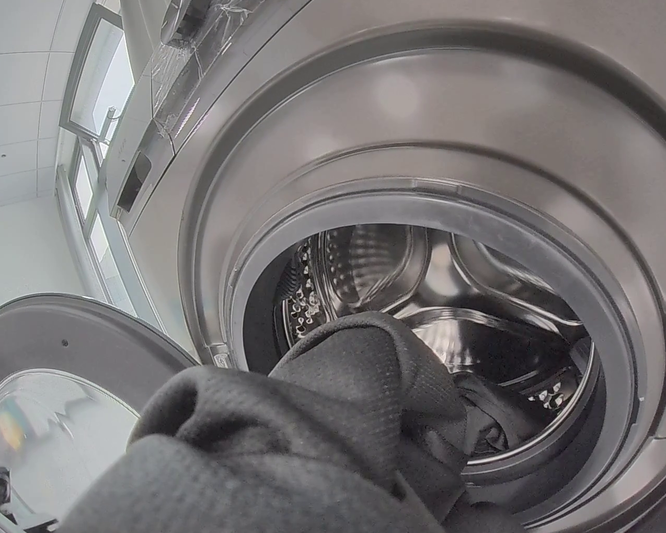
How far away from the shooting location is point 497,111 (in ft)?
0.310

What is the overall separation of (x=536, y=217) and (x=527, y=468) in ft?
0.786

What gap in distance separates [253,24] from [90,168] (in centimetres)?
316.2

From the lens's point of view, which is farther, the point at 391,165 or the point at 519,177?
the point at 391,165

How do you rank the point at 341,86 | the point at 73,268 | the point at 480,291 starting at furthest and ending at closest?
1. the point at 73,268
2. the point at 480,291
3. the point at 341,86

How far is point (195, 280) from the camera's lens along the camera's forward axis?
0.827 feet

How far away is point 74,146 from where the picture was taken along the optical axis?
7.158 feet

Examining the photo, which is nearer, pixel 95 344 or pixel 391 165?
pixel 391 165

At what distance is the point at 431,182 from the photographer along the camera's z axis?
11.8cm

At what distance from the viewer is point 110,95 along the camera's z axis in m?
1.628

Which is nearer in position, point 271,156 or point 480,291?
point 271,156

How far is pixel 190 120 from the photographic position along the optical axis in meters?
0.171

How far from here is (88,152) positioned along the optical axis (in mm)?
1977

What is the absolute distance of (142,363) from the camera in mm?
235

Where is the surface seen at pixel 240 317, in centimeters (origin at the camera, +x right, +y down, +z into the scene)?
(-7.9, 4.4, 22.4)

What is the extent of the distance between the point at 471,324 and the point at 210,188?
1.371ft

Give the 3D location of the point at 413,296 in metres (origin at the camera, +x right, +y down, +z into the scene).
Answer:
(0.137, 0.052, 0.456)

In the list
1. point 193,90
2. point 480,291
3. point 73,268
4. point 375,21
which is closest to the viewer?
point 375,21

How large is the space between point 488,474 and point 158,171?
0.439m

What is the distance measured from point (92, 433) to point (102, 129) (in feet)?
8.879

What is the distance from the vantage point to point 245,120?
0.500 feet

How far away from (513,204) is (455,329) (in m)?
0.380

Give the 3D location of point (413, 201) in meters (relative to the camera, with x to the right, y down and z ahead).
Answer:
(0.037, -0.030, 0.122)
